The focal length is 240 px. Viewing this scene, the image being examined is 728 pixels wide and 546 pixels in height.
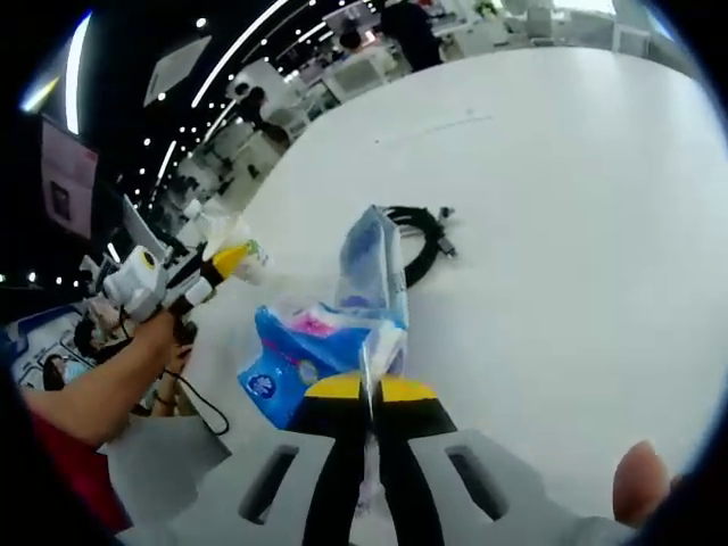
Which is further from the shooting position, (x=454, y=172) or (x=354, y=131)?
(x=354, y=131)

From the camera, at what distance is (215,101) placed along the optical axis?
11.956 feet

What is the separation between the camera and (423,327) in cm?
19.6

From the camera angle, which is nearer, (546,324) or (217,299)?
(546,324)

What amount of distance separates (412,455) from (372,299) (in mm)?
95

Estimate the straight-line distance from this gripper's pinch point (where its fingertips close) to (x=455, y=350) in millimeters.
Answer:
71

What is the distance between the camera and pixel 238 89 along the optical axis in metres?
2.289

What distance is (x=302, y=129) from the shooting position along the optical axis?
2.516 meters

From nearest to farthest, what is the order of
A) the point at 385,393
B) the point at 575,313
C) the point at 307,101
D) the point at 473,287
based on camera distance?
the point at 385,393 < the point at 575,313 < the point at 473,287 < the point at 307,101

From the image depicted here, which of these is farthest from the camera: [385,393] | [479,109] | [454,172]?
[479,109]

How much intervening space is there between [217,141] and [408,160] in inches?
229.25

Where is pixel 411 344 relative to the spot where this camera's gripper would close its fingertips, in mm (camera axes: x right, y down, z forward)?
(24, 8, 66)

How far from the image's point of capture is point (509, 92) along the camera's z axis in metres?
0.323

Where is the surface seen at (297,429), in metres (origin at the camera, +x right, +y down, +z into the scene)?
(-0.023, 0.052, 0.063)

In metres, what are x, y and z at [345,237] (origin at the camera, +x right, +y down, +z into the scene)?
(-0.032, -0.042, 0.322)

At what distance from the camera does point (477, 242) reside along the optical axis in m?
0.211

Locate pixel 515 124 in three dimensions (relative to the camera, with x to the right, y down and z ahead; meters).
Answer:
(0.221, -0.217, 0.266)

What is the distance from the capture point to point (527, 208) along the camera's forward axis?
0.645 ft

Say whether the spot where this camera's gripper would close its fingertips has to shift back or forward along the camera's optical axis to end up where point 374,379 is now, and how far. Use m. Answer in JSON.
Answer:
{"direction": "back", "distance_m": 0.025}

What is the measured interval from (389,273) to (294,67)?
3757 millimetres

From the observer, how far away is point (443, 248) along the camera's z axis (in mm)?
212

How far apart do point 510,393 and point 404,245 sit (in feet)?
0.590

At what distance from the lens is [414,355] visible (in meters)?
0.187

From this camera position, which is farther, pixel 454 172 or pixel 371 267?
pixel 454 172

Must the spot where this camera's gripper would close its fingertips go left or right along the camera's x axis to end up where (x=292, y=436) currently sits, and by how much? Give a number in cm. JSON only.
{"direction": "left", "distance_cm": 3.5}

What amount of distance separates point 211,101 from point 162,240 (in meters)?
5.535

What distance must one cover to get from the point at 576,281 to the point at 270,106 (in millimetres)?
3055
